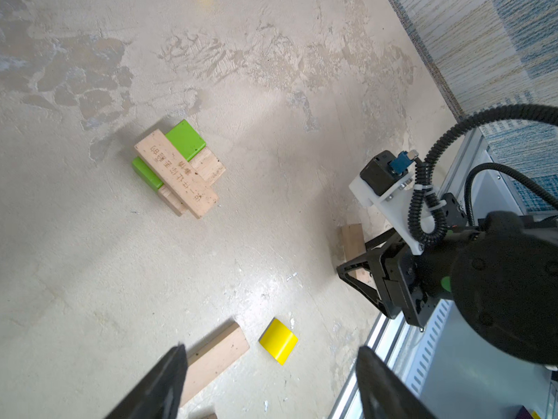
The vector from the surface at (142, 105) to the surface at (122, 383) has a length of 23.8 centimetres.
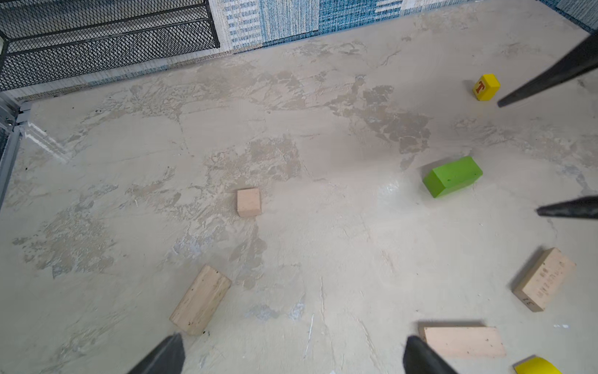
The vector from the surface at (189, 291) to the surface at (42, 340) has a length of 17.1 centimetres.
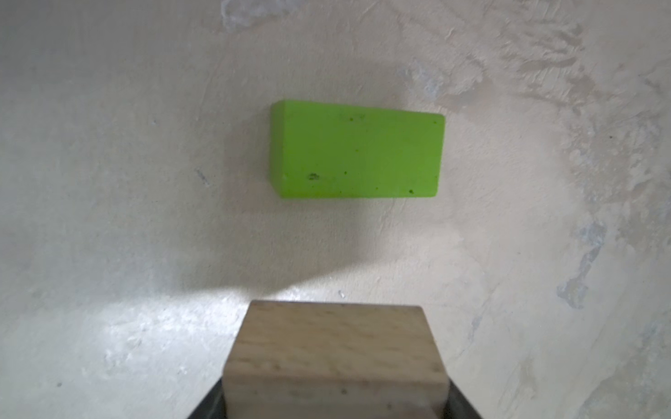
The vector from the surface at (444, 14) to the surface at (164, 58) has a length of 11.8 centimetres.
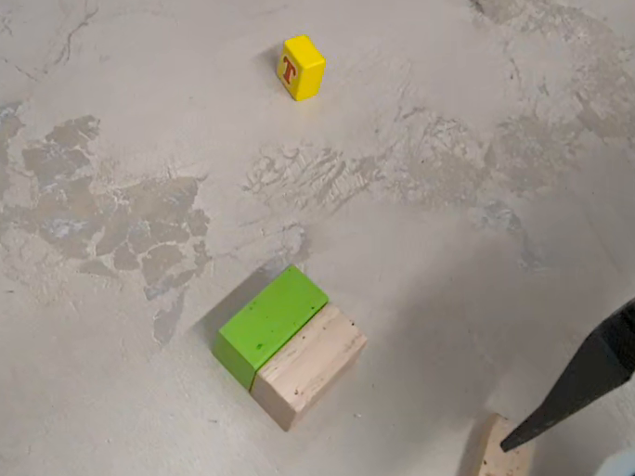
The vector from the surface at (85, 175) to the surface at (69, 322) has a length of 10.3 centimetres.
